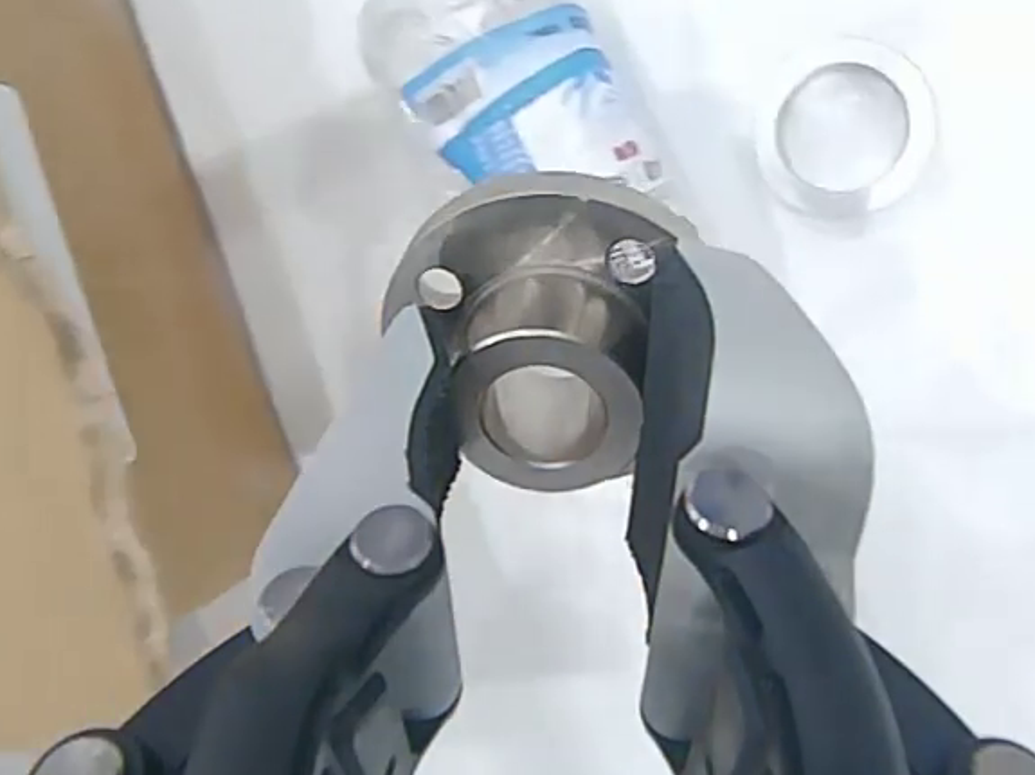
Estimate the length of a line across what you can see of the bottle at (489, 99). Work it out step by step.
Physical span ≈ 5.3 cm
Edges: (427, 132), (598, 44)
Apparent span = sqrt((598 - 427)^2 + (132 - 44)^2) = 192 px
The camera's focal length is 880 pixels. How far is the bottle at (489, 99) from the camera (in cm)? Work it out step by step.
Distance from the camera = focal length * physical span / apparent span = 880 * 5.3 / 192 = 24.3 cm
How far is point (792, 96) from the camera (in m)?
0.26
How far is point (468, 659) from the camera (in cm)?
34.0
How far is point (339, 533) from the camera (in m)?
0.09
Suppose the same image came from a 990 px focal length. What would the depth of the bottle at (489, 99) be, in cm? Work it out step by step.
Distance from the camera = focal length * physical span / apparent span = 990 * 5.3 / 192 = 27.3 cm
